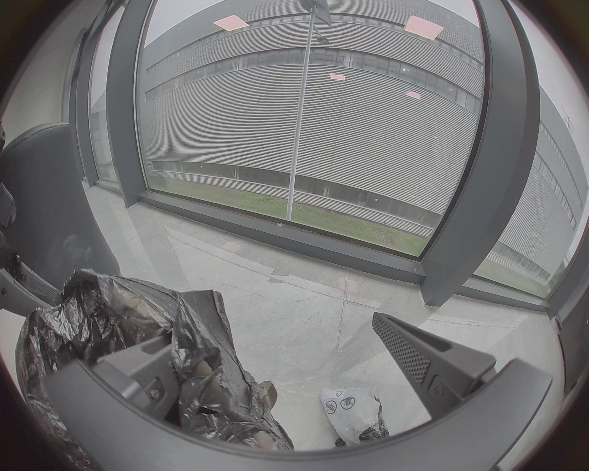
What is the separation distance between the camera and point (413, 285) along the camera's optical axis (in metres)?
0.422

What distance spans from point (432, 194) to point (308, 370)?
1.784ft

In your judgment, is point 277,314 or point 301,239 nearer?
point 277,314

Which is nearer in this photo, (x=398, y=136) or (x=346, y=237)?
(x=398, y=136)

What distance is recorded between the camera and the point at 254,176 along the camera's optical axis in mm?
513

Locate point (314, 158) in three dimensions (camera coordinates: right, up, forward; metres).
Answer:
(0.059, 0.225, 0.428)

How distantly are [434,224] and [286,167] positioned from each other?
50.3cm

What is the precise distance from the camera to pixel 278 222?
0.552 meters

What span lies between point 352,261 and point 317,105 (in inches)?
17.79

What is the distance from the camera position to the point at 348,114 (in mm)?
338

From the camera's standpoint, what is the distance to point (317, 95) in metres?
0.331

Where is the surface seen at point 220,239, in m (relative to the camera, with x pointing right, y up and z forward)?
(-0.253, -0.009, 0.517)

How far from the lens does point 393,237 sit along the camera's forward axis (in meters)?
0.467

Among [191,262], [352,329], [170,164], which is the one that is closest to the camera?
[352,329]

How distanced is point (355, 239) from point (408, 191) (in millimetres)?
222

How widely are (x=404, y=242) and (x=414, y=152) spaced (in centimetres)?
28.1

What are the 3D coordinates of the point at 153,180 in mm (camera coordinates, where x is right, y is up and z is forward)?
(-790, 316, 682)

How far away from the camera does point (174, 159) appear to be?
57.2cm

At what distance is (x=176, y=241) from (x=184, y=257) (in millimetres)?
104

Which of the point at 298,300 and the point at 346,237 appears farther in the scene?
the point at 346,237

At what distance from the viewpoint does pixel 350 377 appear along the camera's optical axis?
23.2cm

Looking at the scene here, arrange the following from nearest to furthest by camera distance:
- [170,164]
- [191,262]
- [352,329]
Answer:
1. [352,329]
2. [191,262]
3. [170,164]

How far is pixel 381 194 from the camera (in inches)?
16.49
